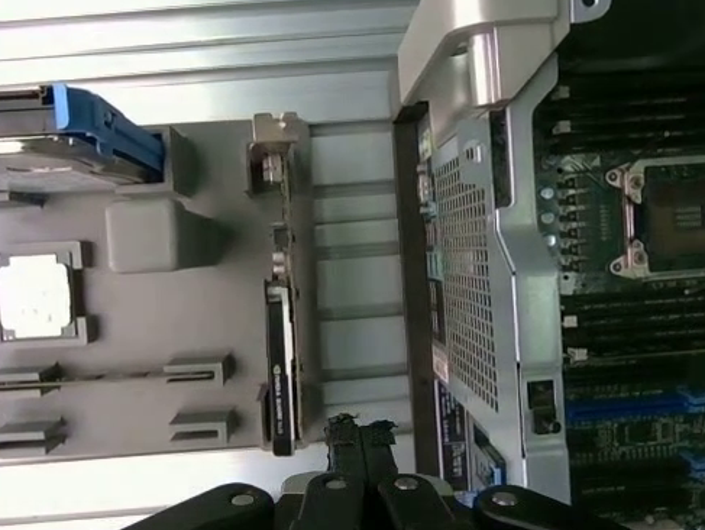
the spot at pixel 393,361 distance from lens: 15 inches
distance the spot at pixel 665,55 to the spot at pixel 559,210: 4 inches
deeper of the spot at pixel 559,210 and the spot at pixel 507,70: the spot at pixel 559,210
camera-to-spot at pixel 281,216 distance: 14 inches
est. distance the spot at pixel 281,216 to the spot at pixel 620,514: 11 inches
